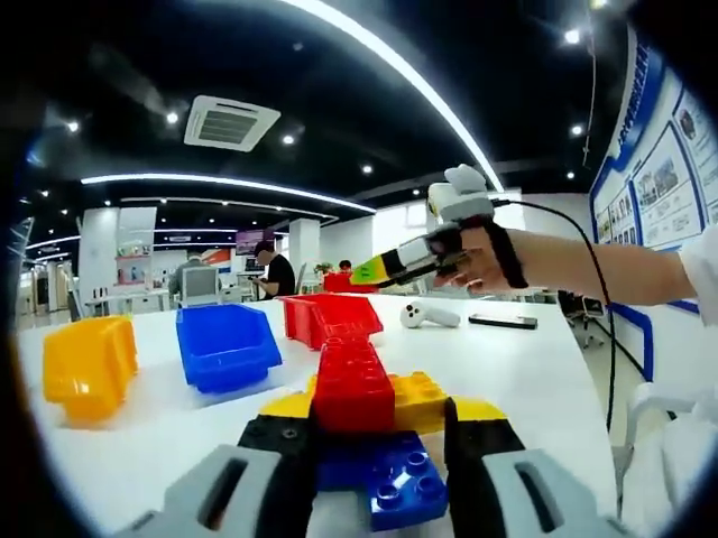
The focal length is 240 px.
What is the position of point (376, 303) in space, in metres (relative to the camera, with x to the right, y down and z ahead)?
(0.004, 0.053, 0.887)

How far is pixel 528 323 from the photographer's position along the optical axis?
43.6 centimetres

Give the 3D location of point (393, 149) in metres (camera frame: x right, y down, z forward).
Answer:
(0.273, -2.116, 3.150)

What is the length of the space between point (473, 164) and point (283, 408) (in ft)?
14.439

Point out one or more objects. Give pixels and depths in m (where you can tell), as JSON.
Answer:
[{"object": "yellow-orange block", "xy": [421, 398], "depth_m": 0.105}, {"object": "red block", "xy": [352, 387], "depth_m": 0.100}, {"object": "red bin", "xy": [331, 314]}, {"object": "blue block", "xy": [393, 493]}, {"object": "white controller", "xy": [433, 317], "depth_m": 0.495}, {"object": "dark phone", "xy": [500, 321], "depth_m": 0.477}]

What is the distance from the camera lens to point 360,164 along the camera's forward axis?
356.6 cm

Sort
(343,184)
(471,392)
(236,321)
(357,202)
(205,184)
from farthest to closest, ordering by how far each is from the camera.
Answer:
(357,202) > (343,184) > (205,184) > (236,321) > (471,392)

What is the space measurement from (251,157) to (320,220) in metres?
3.350

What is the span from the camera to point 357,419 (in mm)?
94

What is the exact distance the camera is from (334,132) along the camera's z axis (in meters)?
2.592

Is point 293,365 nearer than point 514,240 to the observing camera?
No

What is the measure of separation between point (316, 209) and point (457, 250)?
565.6 cm

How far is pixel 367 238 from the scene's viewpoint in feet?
18.999

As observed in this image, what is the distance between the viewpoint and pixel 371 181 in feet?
14.045

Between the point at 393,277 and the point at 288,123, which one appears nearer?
the point at 393,277

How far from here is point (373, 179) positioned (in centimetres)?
424.6

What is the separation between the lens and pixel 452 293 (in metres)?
1.640

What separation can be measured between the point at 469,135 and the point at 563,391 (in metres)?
2.974
